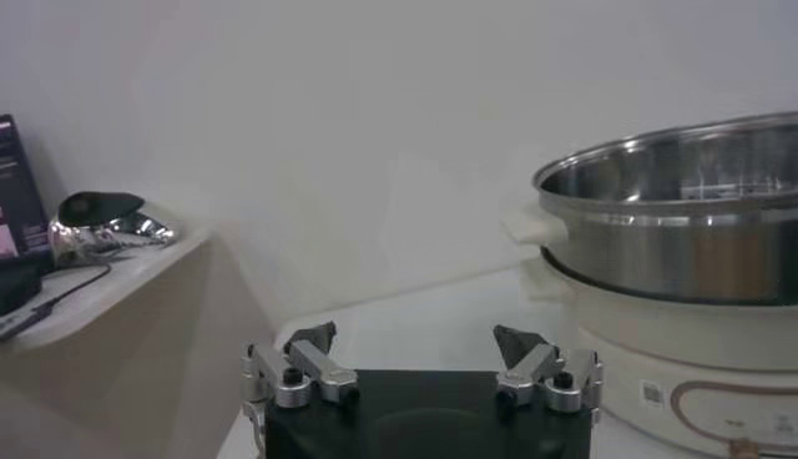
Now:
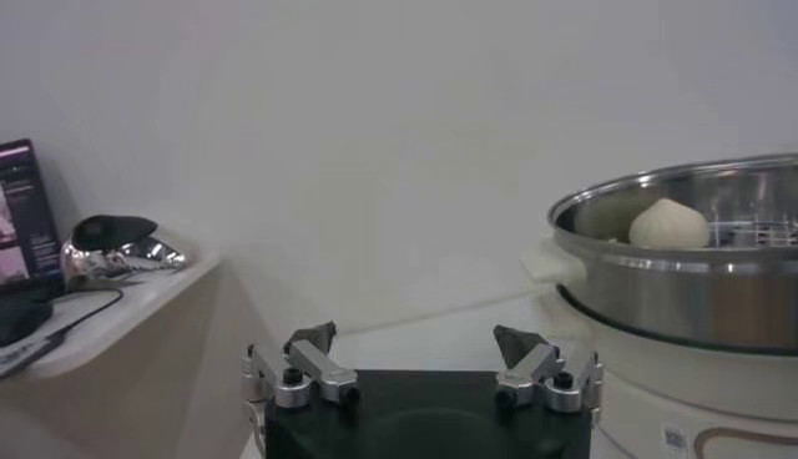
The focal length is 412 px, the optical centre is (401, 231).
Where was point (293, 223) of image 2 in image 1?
[282, 197]
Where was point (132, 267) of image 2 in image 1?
[122, 243]
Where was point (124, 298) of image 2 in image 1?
[112, 272]
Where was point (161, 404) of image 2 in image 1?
[157, 380]
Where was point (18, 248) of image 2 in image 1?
[5, 227]
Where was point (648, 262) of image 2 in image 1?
[631, 219]
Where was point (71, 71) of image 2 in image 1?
[49, 43]
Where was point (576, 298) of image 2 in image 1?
[559, 260]
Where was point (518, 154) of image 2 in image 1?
[507, 124]
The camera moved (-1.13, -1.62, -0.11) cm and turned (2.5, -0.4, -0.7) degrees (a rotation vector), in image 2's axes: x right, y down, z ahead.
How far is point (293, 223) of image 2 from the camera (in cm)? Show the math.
Same point in image 1: (282, 197)
Lens distortion: small
With the camera's turn undone = (282, 197) rotated by (-2.5, 0.4, 0.7) degrees = (286, 214)
Disparity in y = 214 - 223 = -9 px, too small to triangulate
Depth ≈ 70.6 cm
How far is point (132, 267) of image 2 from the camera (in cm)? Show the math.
Same point in image 1: (122, 243)
Lens distortion: small
With the camera's turn undone = (122, 243) rotated by (-2.5, 0.4, 0.7) degrees = (125, 258)
Disparity in y = 258 - 267 = -9 px, too small to triangulate
Depth ≈ 64.0 cm
